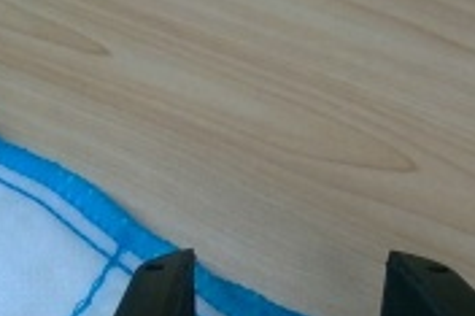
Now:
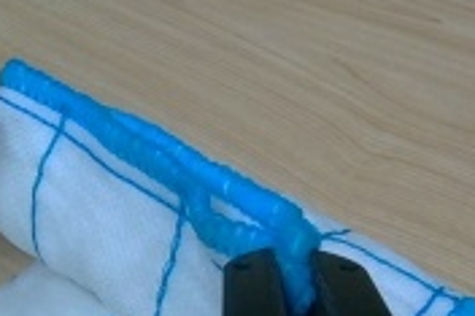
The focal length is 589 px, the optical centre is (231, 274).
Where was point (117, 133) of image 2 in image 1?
moved
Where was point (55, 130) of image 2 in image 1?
moved
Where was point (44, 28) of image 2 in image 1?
out of view
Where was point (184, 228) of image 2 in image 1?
moved
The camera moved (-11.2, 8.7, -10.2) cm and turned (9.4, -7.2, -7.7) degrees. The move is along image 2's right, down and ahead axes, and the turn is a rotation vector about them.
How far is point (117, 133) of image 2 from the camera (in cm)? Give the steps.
Match in image 1: it moved, so can't triangulate
Depth by eye ≈ 11.9 cm
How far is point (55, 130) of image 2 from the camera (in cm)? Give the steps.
Match in image 1: it moved, so can't triangulate
Depth by eye ≈ 13.2 cm
